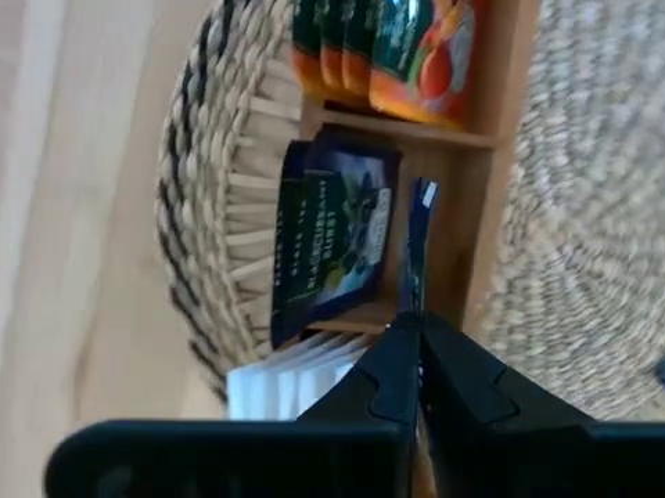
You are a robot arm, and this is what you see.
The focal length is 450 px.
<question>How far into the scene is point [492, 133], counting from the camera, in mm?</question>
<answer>That's 170mm.</answer>
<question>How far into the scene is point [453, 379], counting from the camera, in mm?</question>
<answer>That's 69mm.</answer>
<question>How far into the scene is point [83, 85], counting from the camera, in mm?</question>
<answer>That's 200mm.</answer>
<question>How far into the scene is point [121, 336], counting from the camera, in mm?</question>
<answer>That's 223mm.</answer>
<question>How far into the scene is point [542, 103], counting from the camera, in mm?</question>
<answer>That's 205mm.</answer>
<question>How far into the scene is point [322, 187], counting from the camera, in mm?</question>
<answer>That's 147mm.</answer>
